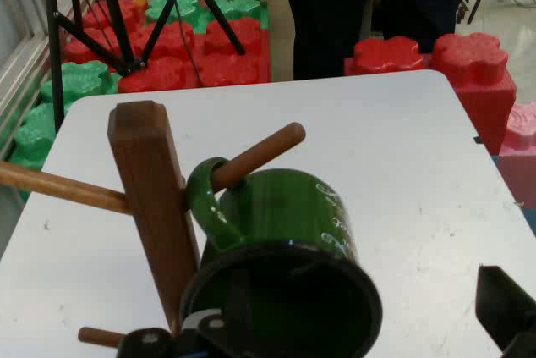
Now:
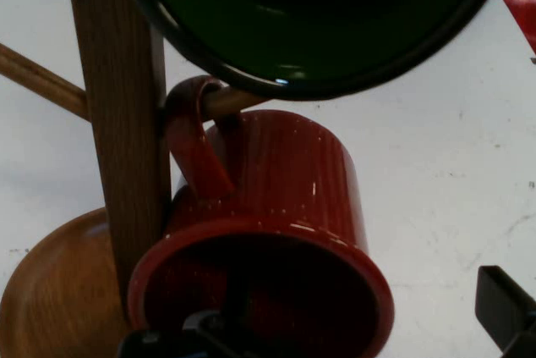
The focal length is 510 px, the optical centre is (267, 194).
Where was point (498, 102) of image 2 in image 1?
[449, 191]
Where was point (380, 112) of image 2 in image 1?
[357, 220]
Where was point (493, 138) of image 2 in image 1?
[447, 227]
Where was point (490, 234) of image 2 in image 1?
[452, 319]
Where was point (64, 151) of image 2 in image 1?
[131, 310]
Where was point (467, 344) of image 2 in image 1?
out of view
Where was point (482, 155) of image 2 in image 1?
[440, 246]
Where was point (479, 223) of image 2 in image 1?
[443, 311]
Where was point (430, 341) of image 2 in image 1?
out of view
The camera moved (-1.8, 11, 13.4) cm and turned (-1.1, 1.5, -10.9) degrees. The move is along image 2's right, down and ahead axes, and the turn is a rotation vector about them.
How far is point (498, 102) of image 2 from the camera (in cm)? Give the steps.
Same point in image 1: (449, 191)
Lens distortion: small
Corrected for the turn = (449, 191) rotated by (1.1, -1.5, 10.9) degrees = (432, 214)
Shift in y = 214 − 102 = 112 px
Pixels from centre = 214 − 194 = 20 px
Depth = (focal length × move down − pixels from centre × move ahead) ÷ shift = (510 × 11 − 20 × 13.4) ÷ 112 = (5610 − 268) ÷ 112 = 5342 ÷ 112 = 47.7 cm
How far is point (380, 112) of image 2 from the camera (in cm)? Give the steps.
Same point in image 1: (357, 220)
Lens distortion: small
Corrected for the turn = (357, 220) rotated by (1.1, -1.5, 10.9) degrees = (338, 225)
Shift in y = 225 − 112 = 113 px
Pixels from centre = 225 − 194 = 31 px
Depth = (focal length × move down − pixels from centre × move ahead) ÷ shift = (510 × 11 − 31 × 13.4) ÷ 113 = (5610 − 415.4) ÷ 113 = 5194.6 ÷ 113 = 46.0 cm
